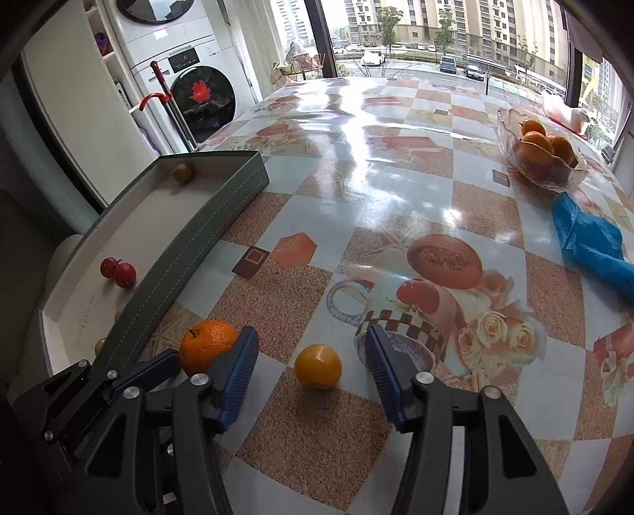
Please report the distance between the lens and the point at (359, 124). Use centimetres. A rough figure will do. Digits only.
27
As seen in the photo, which lies farther from the camera: the point at (171, 314) or the point at (249, 213)?
point at (249, 213)
Is the camera closer to the point at (414, 136) than to the point at (281, 440)?
No.
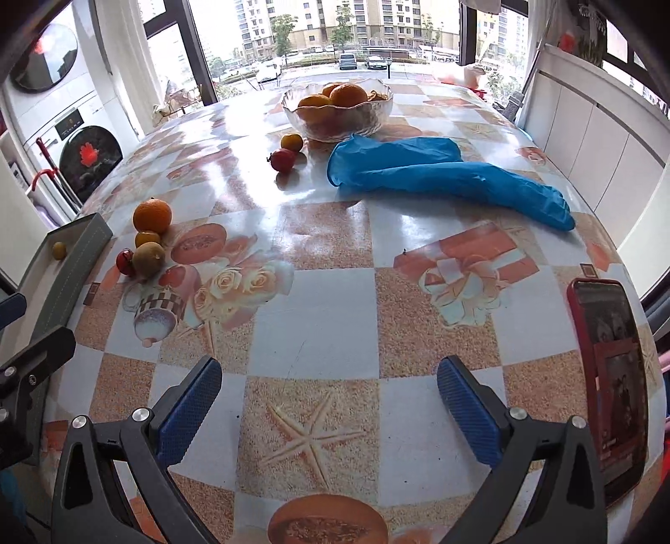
Please report the distance between the lens and the point at (483, 434). Use centimetres. A rough figure will do. Digits only.
6
As seen in the photo, which lies farther from the camera: the point at (156, 171) or the point at (199, 310)?
point at (156, 171)
Is the camera closer to the point at (290, 440) than to the point at (305, 129)?
Yes.
